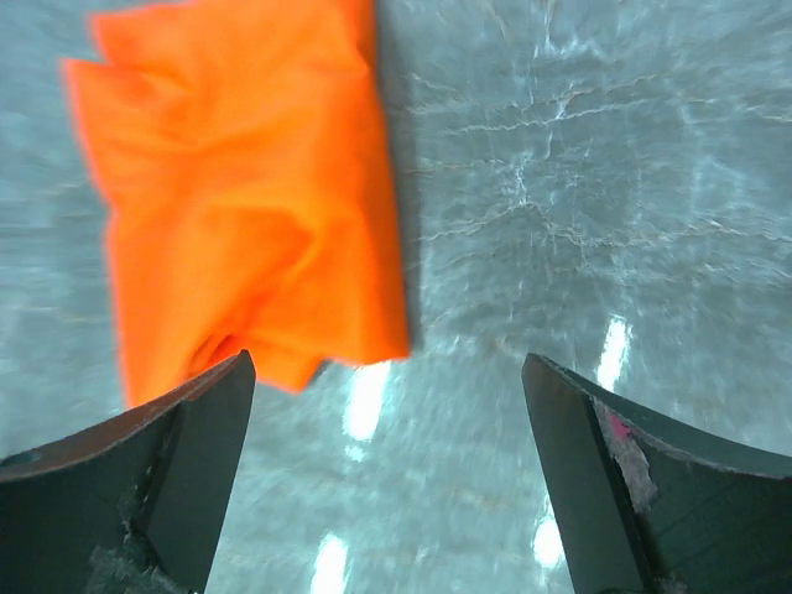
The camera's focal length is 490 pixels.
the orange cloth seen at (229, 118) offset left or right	Left by 8.4 cm
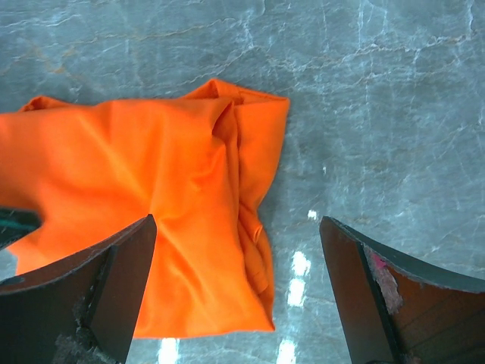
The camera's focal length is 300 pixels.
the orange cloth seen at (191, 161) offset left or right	Left by 3.0 cm
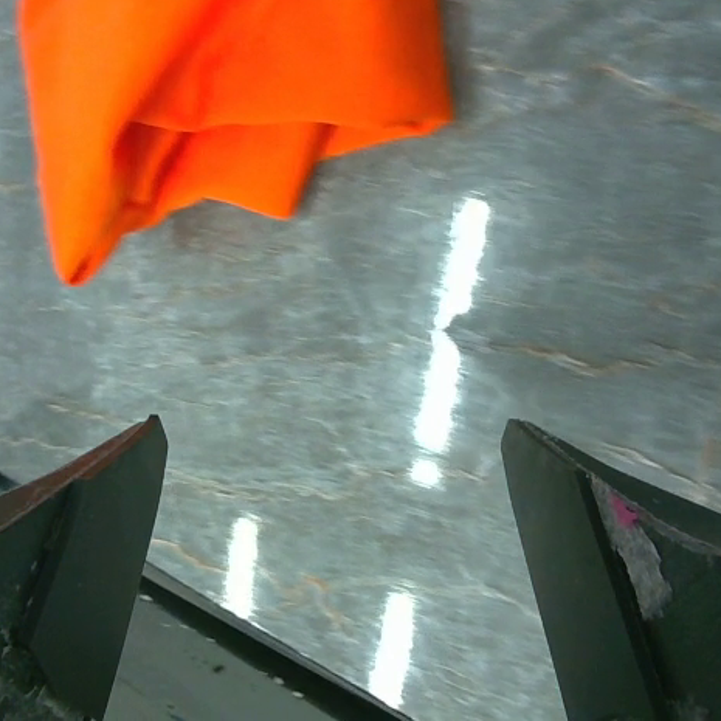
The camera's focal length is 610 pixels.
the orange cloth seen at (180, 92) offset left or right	Left by 5.3 cm
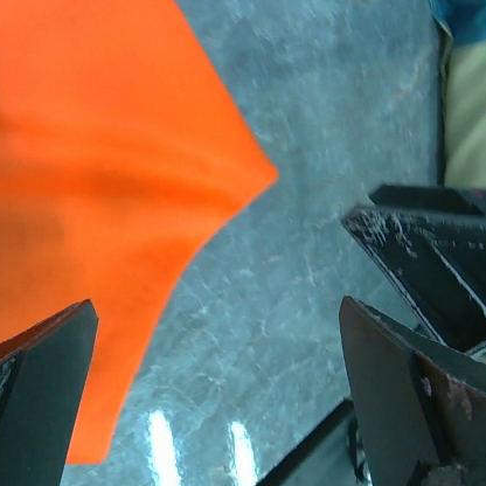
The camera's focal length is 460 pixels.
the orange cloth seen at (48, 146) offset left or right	Left by 7.2 cm
